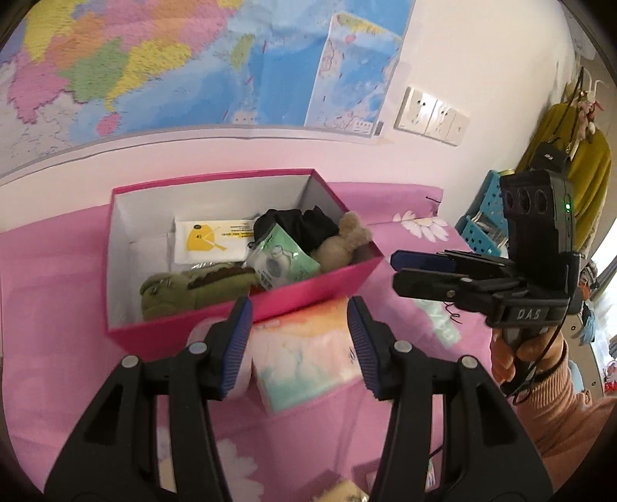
Q: I need to know if pixel 262,357 is closer than 500 millimetres to the camera.
[A] Yes
[B] No
A: [A] Yes
Q: So how far is pixel 253,80 from pixel 125,164?
[A] 200 millimetres
[B] 132 millimetres
A: [A] 200 millimetres
Q: Find which of pixel 467,265 and pixel 369,339 lies farther from the camera.
[A] pixel 369,339
[B] pixel 467,265
A: [B] pixel 467,265
Q: For this image, determine the depth of pixel 111,307.
[A] 146 millimetres
[B] 210 millimetres
A: [A] 146 millimetres
Q: Depth reading at pixel 125,164?
[A] 428 millimetres
[B] 139 millimetres
[C] 79 millimetres
[D] 244 millimetres
A: [D] 244 millimetres
